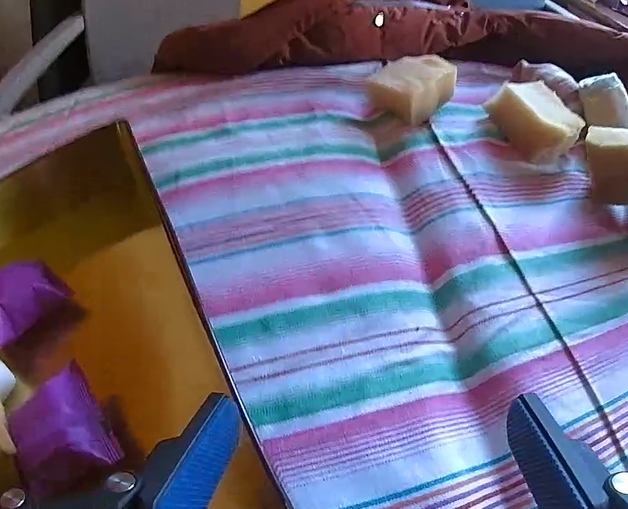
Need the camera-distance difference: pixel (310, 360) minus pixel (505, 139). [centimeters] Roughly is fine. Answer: -13 centimeters
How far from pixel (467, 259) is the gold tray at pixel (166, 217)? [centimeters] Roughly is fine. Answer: 17 centimeters
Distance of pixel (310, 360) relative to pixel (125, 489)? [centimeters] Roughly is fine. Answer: 13 centimeters
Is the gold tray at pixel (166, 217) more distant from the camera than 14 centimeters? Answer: yes
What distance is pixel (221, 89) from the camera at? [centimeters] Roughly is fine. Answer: 37 centimeters
